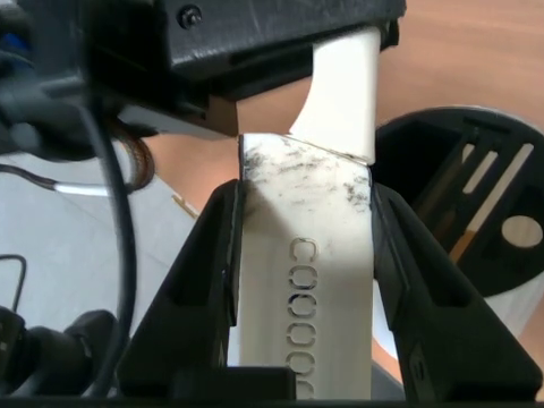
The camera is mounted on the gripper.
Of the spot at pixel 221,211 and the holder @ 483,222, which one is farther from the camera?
The holder @ 483,222, I'd say.
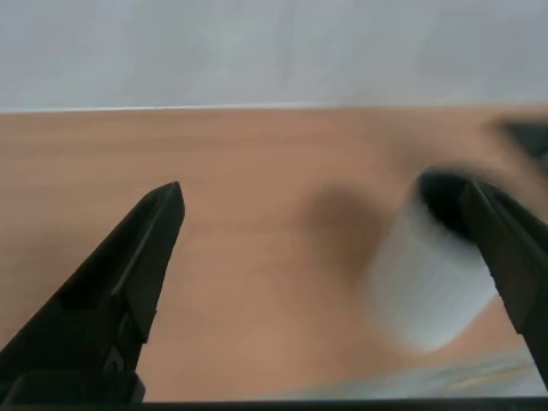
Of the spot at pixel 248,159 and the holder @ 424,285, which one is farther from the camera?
The spot at pixel 248,159, I'd say.
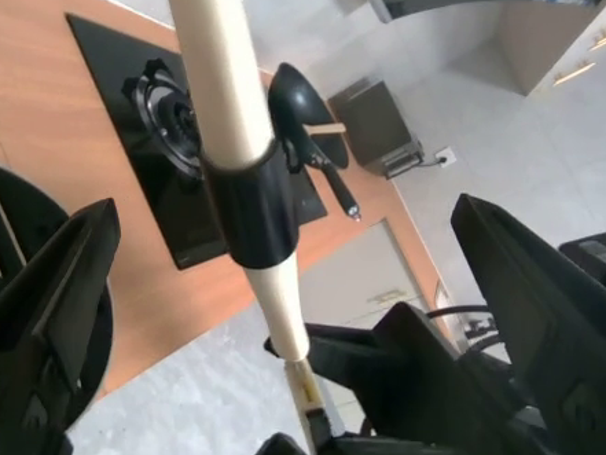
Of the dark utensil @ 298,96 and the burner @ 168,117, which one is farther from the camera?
The dark utensil, I'd say.
